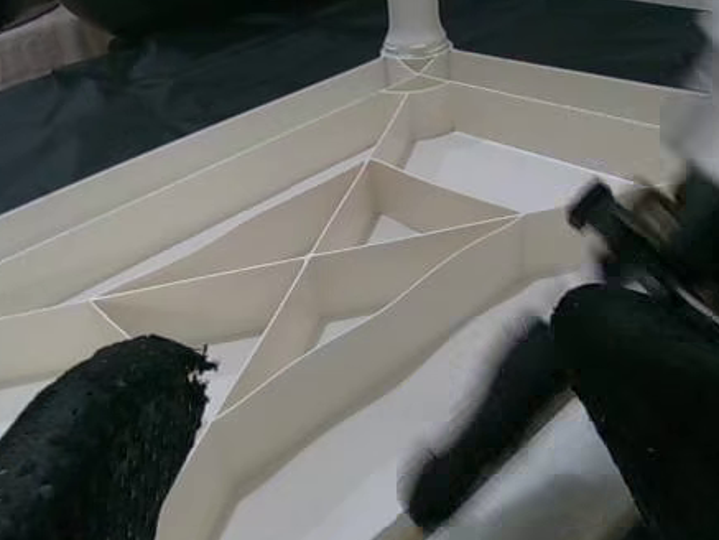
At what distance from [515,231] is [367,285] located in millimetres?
70

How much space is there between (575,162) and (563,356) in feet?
1.049

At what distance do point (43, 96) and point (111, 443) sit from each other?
68.8 cm

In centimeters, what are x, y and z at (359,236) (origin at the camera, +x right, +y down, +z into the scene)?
(0.0, -1.7, 35.6)

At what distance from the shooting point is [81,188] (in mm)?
388

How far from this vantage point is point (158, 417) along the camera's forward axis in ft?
0.274

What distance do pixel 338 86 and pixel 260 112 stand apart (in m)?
0.066

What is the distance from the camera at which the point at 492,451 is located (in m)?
0.142

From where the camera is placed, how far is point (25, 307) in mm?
338

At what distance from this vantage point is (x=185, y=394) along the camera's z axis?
0.306 feet

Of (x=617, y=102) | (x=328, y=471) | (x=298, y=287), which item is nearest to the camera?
(x=328, y=471)

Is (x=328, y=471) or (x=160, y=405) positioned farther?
(x=328, y=471)

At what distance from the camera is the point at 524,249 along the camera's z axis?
1.008 ft

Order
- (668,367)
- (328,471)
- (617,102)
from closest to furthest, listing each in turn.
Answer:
1. (668,367)
2. (328,471)
3. (617,102)

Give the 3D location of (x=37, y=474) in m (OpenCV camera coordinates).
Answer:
(-0.030, 0.019, 0.062)

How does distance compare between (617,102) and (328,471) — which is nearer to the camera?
(328,471)

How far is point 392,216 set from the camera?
37.2 centimetres

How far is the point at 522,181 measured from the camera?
393 millimetres

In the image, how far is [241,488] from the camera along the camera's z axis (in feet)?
0.772

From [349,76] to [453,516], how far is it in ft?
1.290

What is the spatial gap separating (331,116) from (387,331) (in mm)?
214

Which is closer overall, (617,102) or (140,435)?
(140,435)

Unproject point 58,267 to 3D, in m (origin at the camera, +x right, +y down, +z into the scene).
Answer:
(-0.155, -0.001, 0.347)
